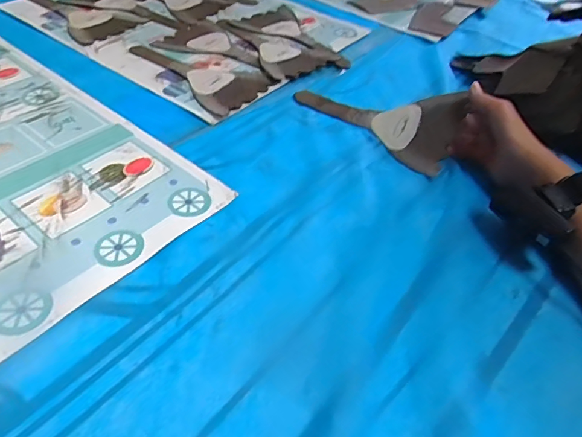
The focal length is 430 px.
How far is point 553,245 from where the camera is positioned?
0.358 metres

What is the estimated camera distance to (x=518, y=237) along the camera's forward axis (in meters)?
0.382

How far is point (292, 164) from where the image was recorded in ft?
1.532

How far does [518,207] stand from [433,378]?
0.165 m

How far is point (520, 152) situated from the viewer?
41.0cm

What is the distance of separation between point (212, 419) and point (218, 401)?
0.012 m

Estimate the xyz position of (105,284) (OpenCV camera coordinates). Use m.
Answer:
(-0.148, 0.053, 0.343)

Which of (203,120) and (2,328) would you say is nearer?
(2,328)

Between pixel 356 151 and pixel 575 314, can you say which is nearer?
pixel 575 314

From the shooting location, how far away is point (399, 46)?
65.9 cm

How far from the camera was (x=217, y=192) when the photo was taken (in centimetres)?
42.5

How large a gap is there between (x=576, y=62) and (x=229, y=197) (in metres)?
0.363

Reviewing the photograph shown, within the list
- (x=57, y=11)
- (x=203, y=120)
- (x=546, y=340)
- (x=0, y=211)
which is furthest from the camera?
(x=57, y=11)

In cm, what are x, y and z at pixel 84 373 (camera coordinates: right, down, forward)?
(-14.2, 10.7, 29.8)

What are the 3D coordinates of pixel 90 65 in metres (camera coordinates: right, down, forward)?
(-0.263, -0.201, 0.567)

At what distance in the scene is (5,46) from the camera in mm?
573

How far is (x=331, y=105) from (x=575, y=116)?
263mm

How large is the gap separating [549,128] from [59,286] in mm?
506

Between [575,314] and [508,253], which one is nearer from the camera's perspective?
[575,314]

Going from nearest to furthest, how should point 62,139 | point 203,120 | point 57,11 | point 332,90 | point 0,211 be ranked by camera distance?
1. point 0,211
2. point 62,139
3. point 203,120
4. point 332,90
5. point 57,11

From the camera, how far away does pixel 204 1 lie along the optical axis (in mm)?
734

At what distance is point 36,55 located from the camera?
569 millimetres

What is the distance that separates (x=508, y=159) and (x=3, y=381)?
0.460 m
